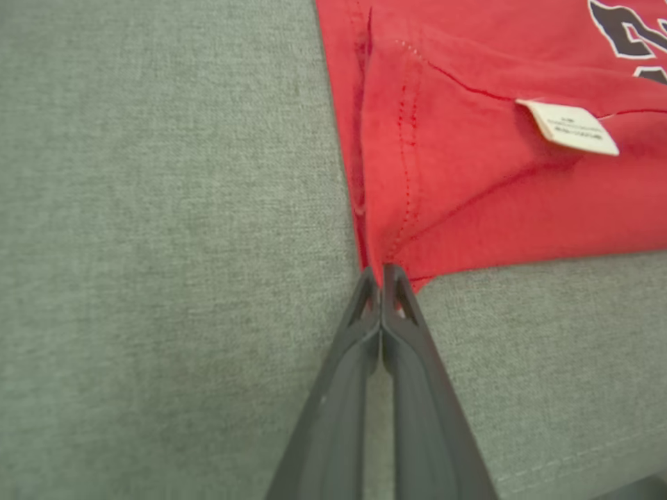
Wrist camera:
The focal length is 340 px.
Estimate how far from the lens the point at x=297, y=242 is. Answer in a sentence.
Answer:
The point at x=297, y=242 appears at a camera distance of 9.8 cm.
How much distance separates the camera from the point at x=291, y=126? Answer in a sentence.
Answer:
The point at x=291, y=126 has a depth from the camera of 10.8 cm.
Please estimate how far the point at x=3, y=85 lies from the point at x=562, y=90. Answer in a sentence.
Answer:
The straight-line distance between the point at x=3, y=85 and the point at x=562, y=90 is 18.9 cm.
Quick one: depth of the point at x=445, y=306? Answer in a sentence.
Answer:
The point at x=445, y=306 sits 9.9 cm from the camera.
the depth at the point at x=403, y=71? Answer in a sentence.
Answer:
Along the camera's viewing axis, the point at x=403, y=71 is 11.0 cm out.
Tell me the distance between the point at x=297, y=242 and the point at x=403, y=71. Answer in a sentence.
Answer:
The direct distance between the point at x=297, y=242 and the point at x=403, y=71 works out to 6.8 cm.
